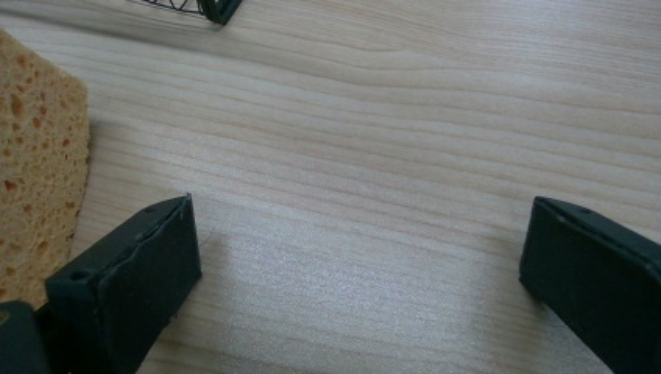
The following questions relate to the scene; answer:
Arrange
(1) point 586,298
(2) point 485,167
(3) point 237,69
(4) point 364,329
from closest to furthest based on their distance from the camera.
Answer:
1. (1) point 586,298
2. (4) point 364,329
3. (2) point 485,167
4. (3) point 237,69

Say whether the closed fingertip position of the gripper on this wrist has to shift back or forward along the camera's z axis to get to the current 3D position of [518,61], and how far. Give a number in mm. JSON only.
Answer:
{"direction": "forward", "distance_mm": 20}

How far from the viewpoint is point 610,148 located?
0.374ft

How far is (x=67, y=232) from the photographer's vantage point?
99mm

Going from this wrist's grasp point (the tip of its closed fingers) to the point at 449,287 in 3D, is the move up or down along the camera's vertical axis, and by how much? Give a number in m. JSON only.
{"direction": "down", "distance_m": 0.022}

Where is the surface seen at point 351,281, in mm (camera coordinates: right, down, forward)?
(6, 27, 95)

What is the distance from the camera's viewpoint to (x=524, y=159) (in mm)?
112

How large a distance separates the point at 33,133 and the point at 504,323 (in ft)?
0.442

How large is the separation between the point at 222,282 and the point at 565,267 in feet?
0.277

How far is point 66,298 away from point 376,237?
7.3 cm

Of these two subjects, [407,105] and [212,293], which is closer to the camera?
[212,293]

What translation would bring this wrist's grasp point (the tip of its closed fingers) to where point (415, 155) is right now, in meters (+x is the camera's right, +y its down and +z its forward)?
(0.020, -0.017, 0.001)

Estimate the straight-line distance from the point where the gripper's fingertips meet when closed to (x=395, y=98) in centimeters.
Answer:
4.3

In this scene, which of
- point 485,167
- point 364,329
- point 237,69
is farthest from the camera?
point 237,69

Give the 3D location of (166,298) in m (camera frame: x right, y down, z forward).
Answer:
(-0.034, 0.023, 0.071)

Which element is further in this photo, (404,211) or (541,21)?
(541,21)

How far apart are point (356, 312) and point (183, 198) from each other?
0.053 metres

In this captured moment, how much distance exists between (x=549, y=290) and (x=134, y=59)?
0.520 ft

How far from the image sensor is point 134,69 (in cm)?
13.2

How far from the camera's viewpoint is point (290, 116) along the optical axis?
121 mm

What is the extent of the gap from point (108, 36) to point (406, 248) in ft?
0.483

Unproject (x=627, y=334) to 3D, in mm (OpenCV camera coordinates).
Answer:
(53, 26, 60)

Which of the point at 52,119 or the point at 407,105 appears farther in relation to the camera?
the point at 407,105

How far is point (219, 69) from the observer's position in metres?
0.132

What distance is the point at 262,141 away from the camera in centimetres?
11.6

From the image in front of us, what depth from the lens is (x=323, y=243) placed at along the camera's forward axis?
0.100 m

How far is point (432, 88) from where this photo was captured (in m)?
0.126
